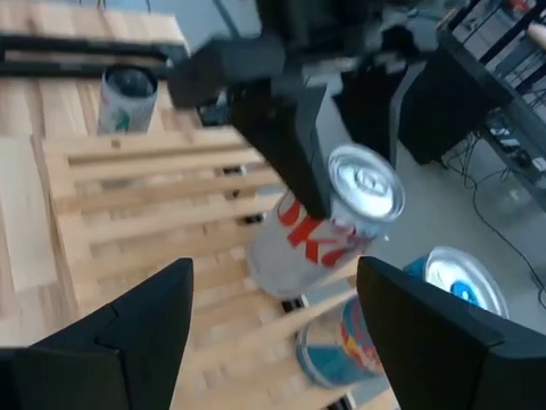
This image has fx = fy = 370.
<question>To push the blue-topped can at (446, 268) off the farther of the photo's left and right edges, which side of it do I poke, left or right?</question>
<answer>right</answer>
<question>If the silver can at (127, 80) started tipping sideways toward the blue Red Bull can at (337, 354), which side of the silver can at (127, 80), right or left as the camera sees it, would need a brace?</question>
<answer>right</answer>
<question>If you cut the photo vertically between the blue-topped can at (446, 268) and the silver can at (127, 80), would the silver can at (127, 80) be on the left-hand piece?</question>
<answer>yes</answer>
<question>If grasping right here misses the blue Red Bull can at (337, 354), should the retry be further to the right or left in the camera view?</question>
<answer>right</answer>
